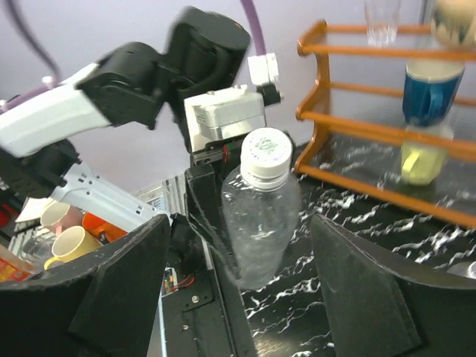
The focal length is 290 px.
Question: A tray lid slides in from the camera's right side. Which is hidden last: the bottle at pixel (260, 191) or the yellow mug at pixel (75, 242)?
Answer: The yellow mug

Question: If I want a cropped picture showing the yellow mug without the white cap at pixel (266, 148), should I cut from the left or right side?
Answer: Right

Question: Relative to the white cap at pixel (266, 148), does the yellow mug belong to the foreground or the background of the shot?
Answer: The background

Question: Switching sharp focus from the white cap at pixel (266, 148) to the yellow mug, should the focus distance move nearer or farther?
Answer: Farther

